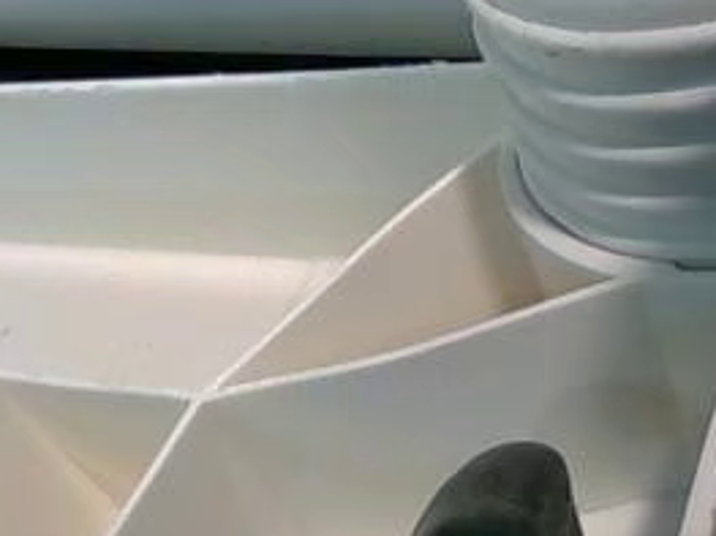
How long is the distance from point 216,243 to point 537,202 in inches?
3.95

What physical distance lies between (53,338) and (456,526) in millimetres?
155

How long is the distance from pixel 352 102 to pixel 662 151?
0.266ft

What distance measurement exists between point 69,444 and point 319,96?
0.213ft

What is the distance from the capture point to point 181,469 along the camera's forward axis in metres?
0.133

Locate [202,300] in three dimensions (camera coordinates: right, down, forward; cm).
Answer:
(-2.7, 0.6, 20.9)

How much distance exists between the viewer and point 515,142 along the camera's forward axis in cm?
12.4

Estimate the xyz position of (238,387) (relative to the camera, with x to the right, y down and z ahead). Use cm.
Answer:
(-1.4, 1.4, 13.6)

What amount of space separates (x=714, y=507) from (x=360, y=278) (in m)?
0.069

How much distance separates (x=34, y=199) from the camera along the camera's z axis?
239 millimetres

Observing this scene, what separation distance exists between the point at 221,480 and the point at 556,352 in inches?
1.76

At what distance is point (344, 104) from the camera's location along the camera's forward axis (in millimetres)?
178

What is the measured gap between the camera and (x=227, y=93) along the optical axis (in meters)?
0.197

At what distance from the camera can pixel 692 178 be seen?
0.336ft

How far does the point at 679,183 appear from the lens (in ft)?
0.340

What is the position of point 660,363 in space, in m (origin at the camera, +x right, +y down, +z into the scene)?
(0.032, 0.010, 0.113)

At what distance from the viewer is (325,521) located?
0.461 feet

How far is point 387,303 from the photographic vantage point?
14.4 centimetres
